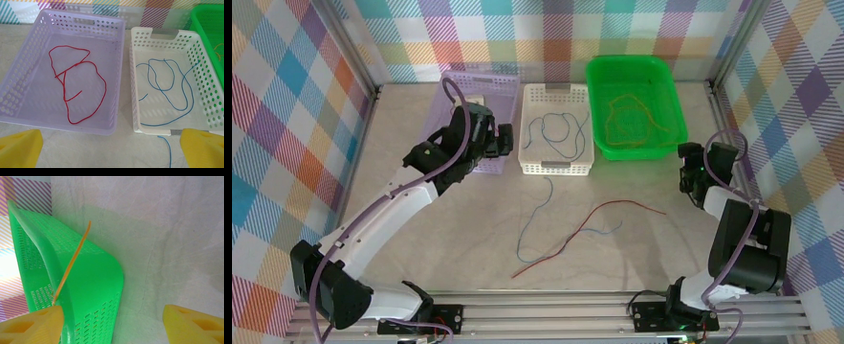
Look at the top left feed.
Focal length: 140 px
Measured from the fingertips, the purple basket at <21, 87> is 0.34 m away.
The gap between the jaw tips and the white basket at <135, 87> is about 0.22 m.
